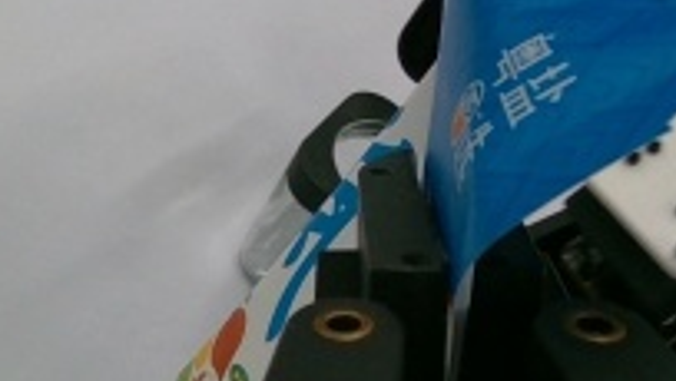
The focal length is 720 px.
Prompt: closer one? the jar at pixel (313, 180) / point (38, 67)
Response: The closer one is the jar at pixel (313, 180).

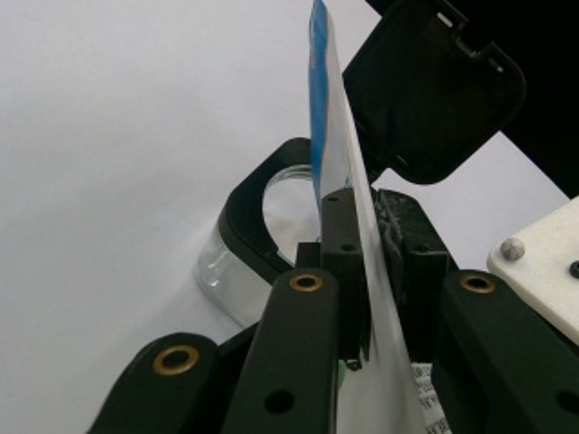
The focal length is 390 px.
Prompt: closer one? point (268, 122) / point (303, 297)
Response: The closer one is point (303, 297).

